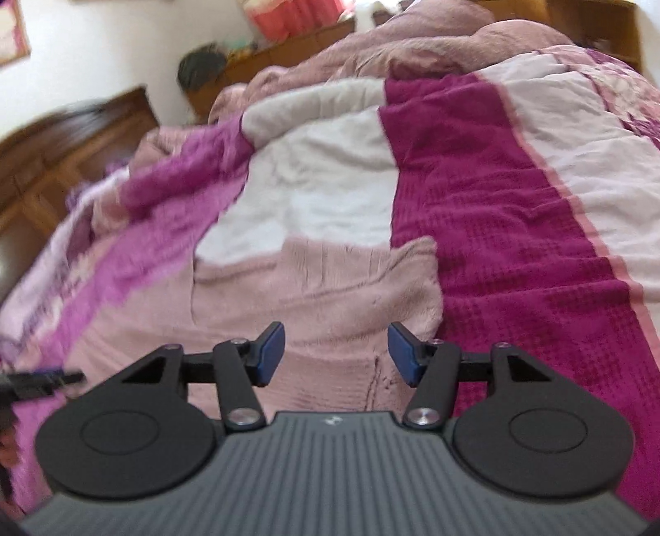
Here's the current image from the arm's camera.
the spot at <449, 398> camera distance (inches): 2.4
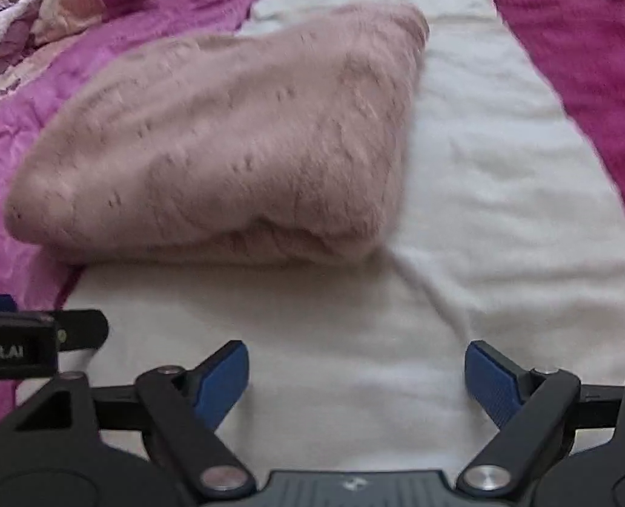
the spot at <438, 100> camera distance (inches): 9.8
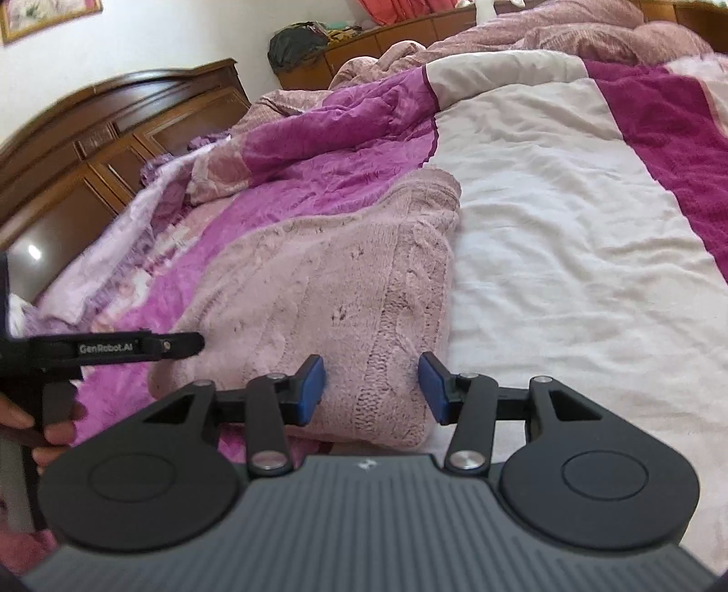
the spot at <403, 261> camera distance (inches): 6.8
